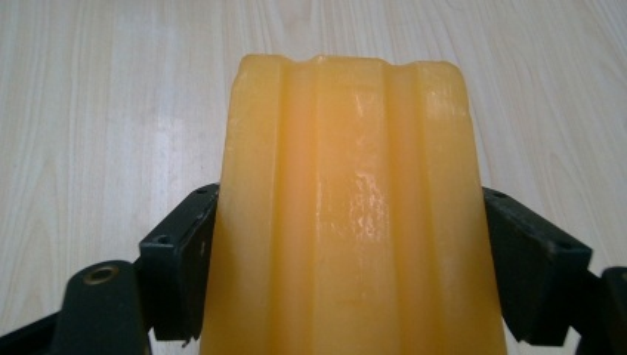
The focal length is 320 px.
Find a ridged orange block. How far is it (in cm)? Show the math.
Location: (351, 272)
Edges: (219, 205), (482, 205)
Apparent size = 482 − 219 = 263 px
Physical size ≈ 6.6 cm
Distance = focal length × physical size ÷ apparent size = 320 × 6.6 ÷ 263 = 8.0 cm
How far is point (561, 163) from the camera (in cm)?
23.5
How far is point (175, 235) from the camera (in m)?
0.065
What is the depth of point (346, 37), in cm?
25.4
